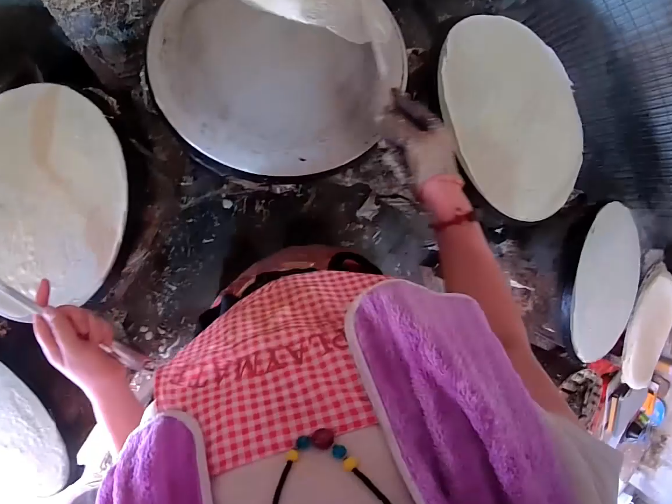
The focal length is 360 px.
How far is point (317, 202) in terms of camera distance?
130.0cm

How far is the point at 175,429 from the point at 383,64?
0.492 m

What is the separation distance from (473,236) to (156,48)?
0.487 m

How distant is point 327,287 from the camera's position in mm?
341

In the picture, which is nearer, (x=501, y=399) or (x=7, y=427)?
(x=501, y=399)

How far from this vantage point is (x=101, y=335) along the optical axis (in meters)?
0.323

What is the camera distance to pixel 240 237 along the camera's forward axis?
4.186 feet

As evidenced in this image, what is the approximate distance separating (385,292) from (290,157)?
26.8 centimetres

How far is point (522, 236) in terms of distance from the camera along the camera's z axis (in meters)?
0.852

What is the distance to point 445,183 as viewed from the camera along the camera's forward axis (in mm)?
413

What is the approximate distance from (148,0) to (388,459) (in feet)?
2.783

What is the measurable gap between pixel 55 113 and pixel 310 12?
1.334ft

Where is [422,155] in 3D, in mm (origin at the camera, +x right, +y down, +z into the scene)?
(108, -113, 415)

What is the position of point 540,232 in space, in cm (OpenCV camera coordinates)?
(50.9, -3.9, 77.4)

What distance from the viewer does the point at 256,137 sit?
45.1cm

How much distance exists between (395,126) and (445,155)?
0.237 feet

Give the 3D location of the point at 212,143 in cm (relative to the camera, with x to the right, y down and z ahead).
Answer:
(-16.1, -14.5, 44.1)

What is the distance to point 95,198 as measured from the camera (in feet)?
1.321

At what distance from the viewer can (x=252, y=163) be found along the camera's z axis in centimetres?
45.9
